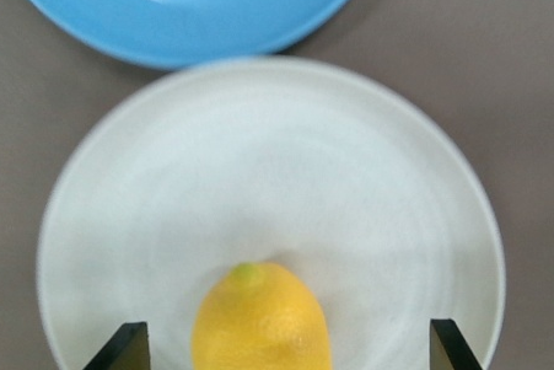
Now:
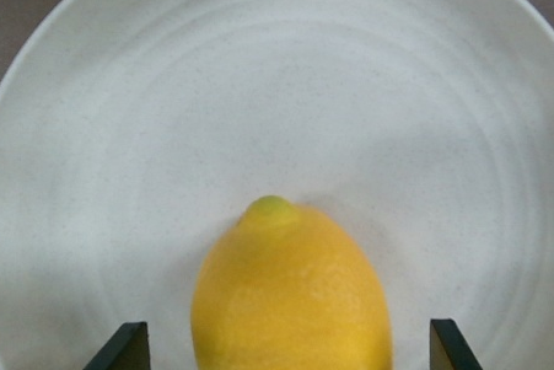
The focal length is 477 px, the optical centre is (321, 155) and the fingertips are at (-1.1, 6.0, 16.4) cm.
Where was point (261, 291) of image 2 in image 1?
[234, 334]
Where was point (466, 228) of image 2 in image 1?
[398, 275]
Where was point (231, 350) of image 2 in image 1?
out of view
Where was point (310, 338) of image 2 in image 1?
[266, 365]
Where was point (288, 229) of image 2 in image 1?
[254, 290]
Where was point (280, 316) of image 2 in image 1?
[246, 350]
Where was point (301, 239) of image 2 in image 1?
[263, 297]
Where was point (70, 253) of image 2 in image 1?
[108, 288]
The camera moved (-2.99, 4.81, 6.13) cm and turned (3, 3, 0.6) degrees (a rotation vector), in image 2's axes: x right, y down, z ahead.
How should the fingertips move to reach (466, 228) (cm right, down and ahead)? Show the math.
Same point in image 1: (398, 275)
Lens distortion: small
With the camera's turn undone = (398, 275) rotated by (-3, -3, -0.6) degrees = (375, 300)
Disparity in x = 375 - 466 = -91 px
Pixels from centre = 375 - 321 = 54 px
Depth = (focal length * move right - pixels from centre * move ahead) / disparity = (477 * (-2.99) - 54 * 6.13) / (-91) = (-1426.23 - 331.02) / (-91) = -1757.25 / (-91) = 19.3 cm
Right of the camera = (x - centre x) * depth / focal length = (466 - 321) * 19.3 / 477 = 5.9 cm
Down from the camera = (y - centre y) * depth / focal length = (228 - 155) * 19.3 / 477 = 3.0 cm
Offset = (right, down, depth) - fingertips = (5.9, 3.0, 19.3) - (-1.1, 6.0, 16.4) = (7.0, -3.0, 2.9) cm
Between the fingers? no
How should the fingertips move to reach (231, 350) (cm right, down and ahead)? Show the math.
Same point in image 1: out of view, so can't triangulate
Estimated depth: about 14.8 cm
Right of the camera = (x - centre x) * depth / focal length = (231 - 321) * 14.8 / 477 = -2.8 cm
Down from the camera = (y - centre y) * depth / focal length = (350 - 155) * 14.8 / 477 = 6.1 cm
Offset = (right, down, depth) - fingertips = (-2.8, 6.1, 14.8) - (-1.1, 6.0, 16.4) = (-1.7, 0.1, -1.6) cm
Between the fingers? yes
